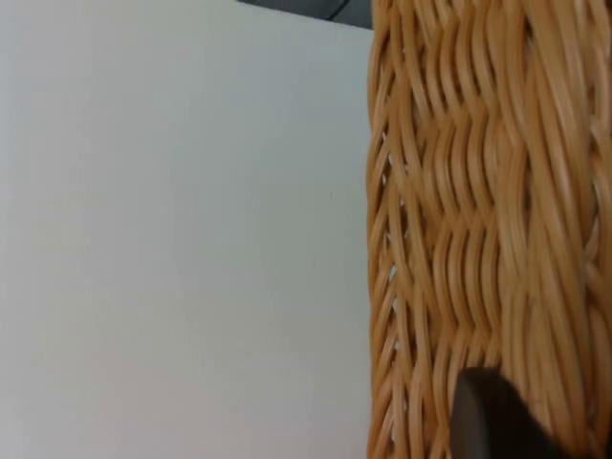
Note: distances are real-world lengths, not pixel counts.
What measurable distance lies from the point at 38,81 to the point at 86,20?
3.8 cm

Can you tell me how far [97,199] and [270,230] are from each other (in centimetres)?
7.6

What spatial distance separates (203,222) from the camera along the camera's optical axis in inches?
10.16

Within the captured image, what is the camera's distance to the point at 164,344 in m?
0.236

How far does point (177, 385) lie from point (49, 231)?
7.8 cm

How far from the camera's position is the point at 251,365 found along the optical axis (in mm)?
250

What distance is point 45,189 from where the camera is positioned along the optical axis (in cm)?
23.2

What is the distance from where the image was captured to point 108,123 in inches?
9.88

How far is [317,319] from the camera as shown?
27.0cm

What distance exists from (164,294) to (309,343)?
2.68 inches

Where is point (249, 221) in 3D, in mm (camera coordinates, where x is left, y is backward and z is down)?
(28, -268, -9)

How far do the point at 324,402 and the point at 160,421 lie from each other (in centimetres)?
7.2

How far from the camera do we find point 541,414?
0.096 m

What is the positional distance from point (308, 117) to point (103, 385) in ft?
0.526

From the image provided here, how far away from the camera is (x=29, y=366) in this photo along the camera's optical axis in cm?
21.2

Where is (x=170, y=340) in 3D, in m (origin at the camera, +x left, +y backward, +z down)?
(0.056, -0.238, 0.041)

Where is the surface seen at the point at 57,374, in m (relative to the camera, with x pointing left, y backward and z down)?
(0.092, -0.216, 0.049)

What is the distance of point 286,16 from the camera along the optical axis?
0.311 metres
